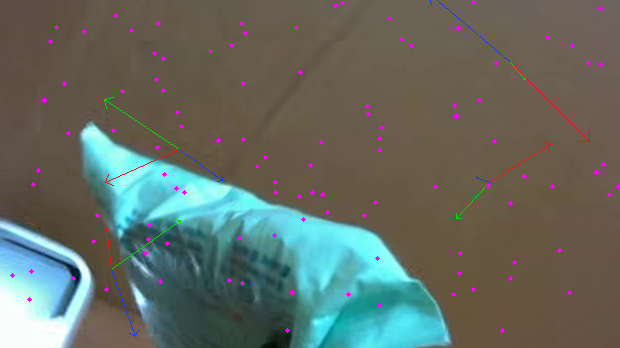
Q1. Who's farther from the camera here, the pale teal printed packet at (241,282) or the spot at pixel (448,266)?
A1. spot at pixel (448,266)

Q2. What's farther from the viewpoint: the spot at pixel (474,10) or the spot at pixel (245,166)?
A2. spot at pixel (245,166)

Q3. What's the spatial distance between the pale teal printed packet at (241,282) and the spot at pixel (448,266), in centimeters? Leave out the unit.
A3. 37.8

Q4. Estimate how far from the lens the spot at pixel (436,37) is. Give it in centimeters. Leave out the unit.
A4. 32.2

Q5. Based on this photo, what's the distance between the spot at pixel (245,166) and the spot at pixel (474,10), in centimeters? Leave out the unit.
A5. 20.1

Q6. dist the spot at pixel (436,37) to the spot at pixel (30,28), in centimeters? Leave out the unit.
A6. 27.7

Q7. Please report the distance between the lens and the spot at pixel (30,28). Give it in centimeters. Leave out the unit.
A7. 31.2

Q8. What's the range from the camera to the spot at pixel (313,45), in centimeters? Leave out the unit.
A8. 32.3

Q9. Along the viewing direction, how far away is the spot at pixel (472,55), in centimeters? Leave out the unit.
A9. 33.0

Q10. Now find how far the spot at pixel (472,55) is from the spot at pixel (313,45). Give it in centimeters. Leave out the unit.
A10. 11.3

